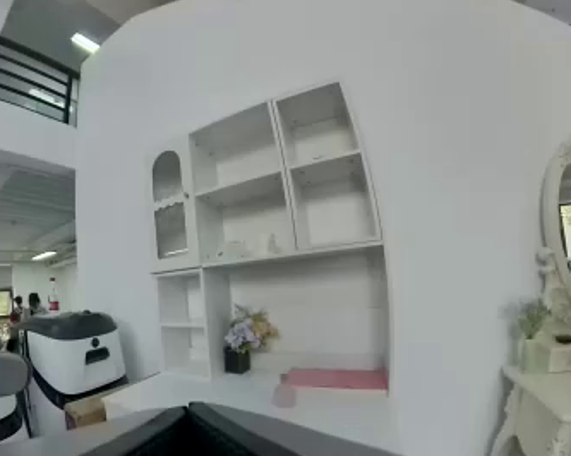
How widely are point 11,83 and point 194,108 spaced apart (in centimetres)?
227.3

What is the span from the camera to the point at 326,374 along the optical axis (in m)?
1.036

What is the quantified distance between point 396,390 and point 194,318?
38.32 inches

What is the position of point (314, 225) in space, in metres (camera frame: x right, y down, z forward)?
(0.132, -0.013, 1.234)

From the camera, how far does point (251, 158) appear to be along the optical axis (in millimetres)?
1398

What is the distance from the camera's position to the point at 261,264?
130.4 cm

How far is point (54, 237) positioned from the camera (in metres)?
2.737

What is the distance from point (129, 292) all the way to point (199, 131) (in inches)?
43.89

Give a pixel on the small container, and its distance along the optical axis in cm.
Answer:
(285,391), 90.2 cm

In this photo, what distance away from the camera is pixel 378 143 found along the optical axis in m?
1.153

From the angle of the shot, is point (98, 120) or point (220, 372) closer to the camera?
point (220, 372)

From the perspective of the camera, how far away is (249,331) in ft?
3.598

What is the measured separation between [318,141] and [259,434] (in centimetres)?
134.3

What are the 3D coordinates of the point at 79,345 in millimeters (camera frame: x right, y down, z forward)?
(-1071, 608, 980)

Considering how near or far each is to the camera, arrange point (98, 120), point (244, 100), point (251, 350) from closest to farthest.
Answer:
1. point (251, 350)
2. point (244, 100)
3. point (98, 120)

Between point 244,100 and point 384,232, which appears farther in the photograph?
point 244,100

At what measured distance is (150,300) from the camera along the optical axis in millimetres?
1392

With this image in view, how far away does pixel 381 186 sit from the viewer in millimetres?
1118

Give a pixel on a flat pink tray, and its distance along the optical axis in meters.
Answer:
(347,381), 0.955 meters
